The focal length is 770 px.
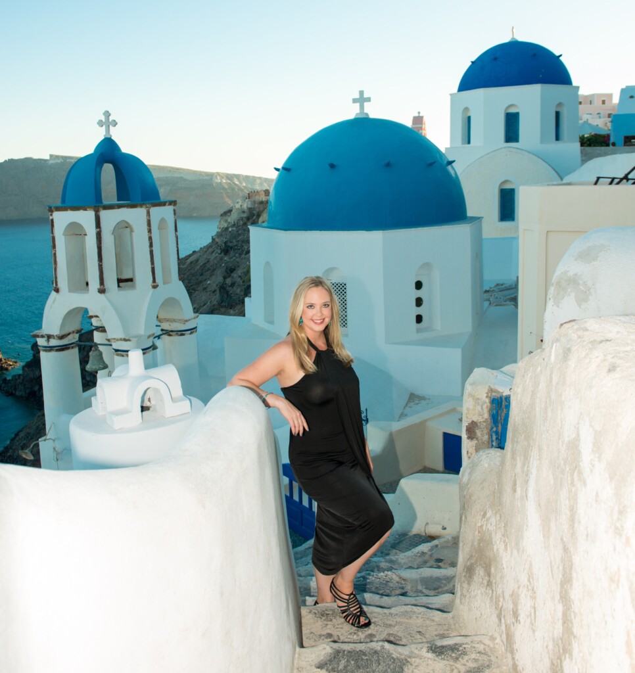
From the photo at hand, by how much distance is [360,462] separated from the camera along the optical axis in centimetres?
323

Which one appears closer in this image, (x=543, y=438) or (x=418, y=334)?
(x=543, y=438)

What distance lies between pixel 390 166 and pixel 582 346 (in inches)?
416

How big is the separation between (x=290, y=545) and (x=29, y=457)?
697cm

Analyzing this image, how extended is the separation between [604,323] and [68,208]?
30.7 feet

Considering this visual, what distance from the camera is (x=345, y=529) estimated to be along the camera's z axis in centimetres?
319

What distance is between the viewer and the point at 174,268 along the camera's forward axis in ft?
37.7

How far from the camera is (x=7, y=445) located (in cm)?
2622

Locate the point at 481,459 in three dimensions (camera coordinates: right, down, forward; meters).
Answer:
(0.74, 0.55, 3.46)

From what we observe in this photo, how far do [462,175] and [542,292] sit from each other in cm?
1074

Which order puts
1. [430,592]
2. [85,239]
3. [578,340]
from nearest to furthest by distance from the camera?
1. [578,340]
2. [430,592]
3. [85,239]

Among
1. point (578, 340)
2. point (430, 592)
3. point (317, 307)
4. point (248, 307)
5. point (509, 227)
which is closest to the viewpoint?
point (578, 340)

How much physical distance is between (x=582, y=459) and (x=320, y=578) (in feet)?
5.98

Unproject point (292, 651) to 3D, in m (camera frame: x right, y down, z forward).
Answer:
(-0.09, 1.13, 2.77)

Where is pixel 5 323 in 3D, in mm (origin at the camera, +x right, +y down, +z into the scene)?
(-22976, -944, 56594)

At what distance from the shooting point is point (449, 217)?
12.8m

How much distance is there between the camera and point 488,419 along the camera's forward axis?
567 cm

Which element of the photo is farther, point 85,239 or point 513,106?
point 513,106

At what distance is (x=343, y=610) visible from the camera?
10.6 feet

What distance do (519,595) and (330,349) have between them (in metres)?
1.27

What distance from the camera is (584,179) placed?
1284cm

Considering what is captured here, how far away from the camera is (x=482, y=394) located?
18.8ft

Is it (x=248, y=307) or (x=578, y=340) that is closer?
(x=578, y=340)
